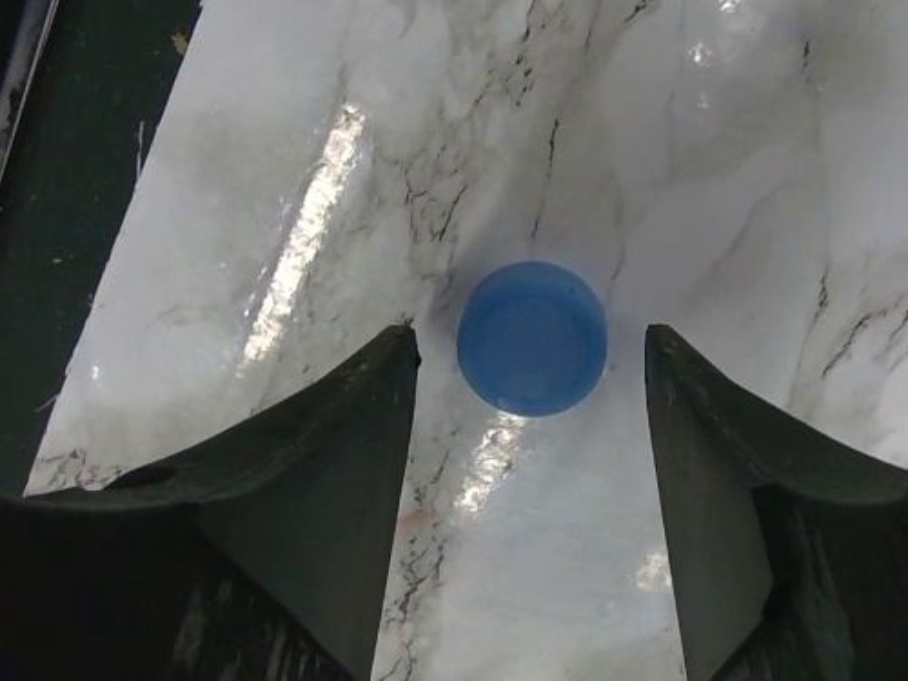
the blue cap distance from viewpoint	14.9 cm.
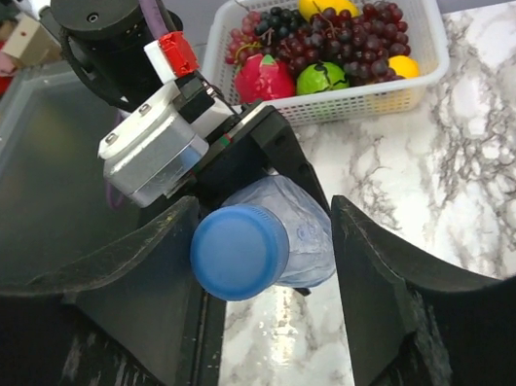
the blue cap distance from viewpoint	12.4 cm.
